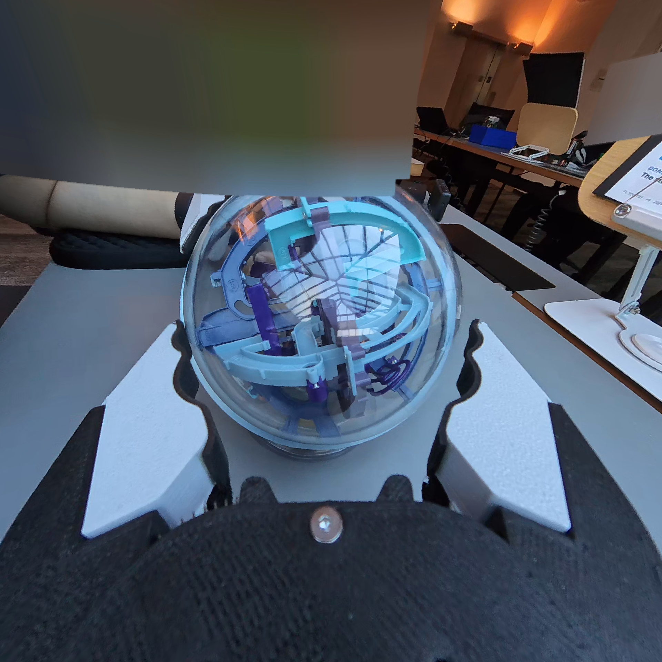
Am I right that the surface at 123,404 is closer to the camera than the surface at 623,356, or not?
yes
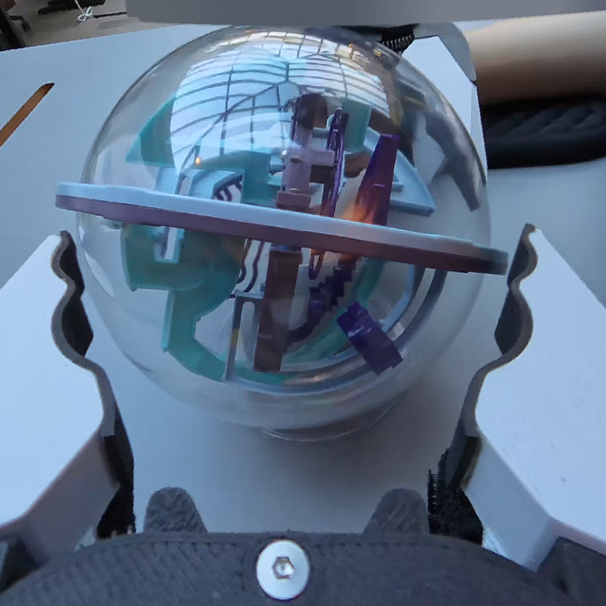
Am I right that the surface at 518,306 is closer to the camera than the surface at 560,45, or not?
yes
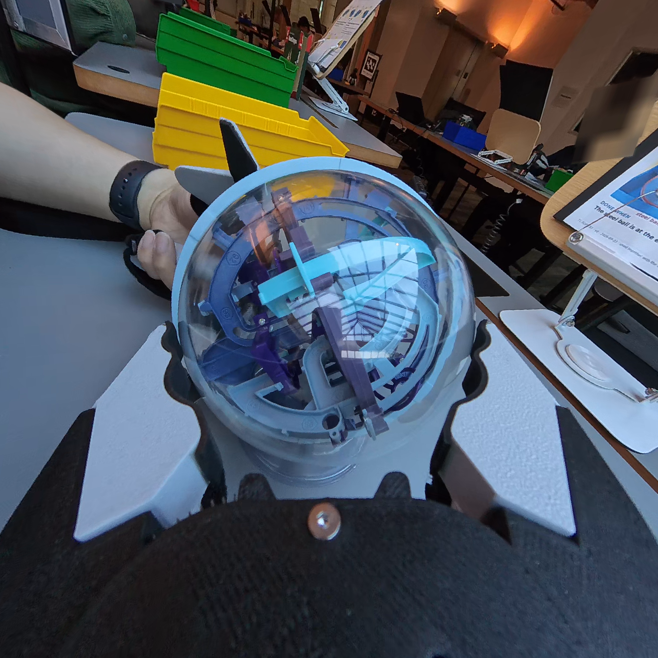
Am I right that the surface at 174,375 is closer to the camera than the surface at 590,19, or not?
yes
